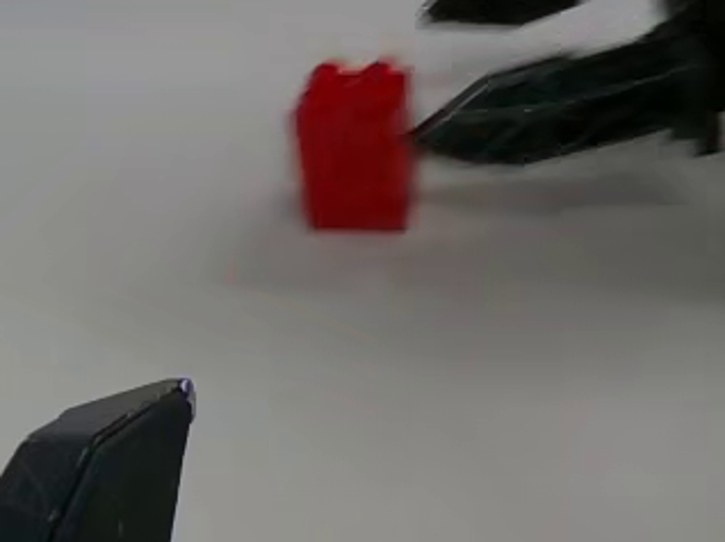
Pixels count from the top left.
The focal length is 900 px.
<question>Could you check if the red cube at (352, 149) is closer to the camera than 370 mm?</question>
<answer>Yep</answer>
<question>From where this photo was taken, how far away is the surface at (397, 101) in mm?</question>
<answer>251</answer>
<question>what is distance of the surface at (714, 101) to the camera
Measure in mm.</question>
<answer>247</answer>
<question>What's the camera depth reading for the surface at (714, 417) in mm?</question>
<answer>203</answer>
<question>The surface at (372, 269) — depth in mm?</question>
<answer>258</answer>
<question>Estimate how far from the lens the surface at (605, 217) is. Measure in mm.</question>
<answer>266</answer>
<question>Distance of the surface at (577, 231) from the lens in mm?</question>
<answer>262</answer>
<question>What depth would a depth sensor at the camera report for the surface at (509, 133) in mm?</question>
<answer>259</answer>
